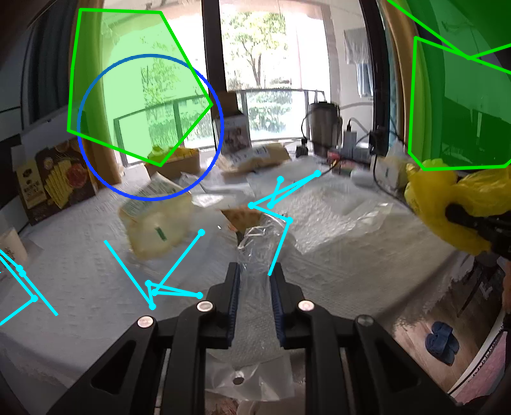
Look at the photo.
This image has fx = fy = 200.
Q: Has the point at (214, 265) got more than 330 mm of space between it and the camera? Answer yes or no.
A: No.
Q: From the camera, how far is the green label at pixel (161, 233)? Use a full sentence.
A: In this image, the depth of the green label at pixel (161, 233) is roughly 213 mm.
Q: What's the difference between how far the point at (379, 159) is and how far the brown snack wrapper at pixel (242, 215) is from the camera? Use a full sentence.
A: Along the optical axis, the point at (379, 159) is offset behind the brown snack wrapper at pixel (242, 215) by 137 mm.
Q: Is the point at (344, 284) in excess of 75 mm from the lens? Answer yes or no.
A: Yes.
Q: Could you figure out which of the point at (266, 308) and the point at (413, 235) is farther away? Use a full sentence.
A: Of the point at (266, 308) and the point at (413, 235), the one with the larger depth is the point at (413, 235).
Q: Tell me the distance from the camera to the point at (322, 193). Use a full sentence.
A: The point at (322, 193) lies at roughly 329 mm from the camera.
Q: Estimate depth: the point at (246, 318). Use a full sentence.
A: The range from the camera to the point at (246, 318) is 151 mm.
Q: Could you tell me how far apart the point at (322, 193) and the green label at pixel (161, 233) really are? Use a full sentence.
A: The vector from the point at (322, 193) to the green label at pixel (161, 233) has a length of 266 mm.
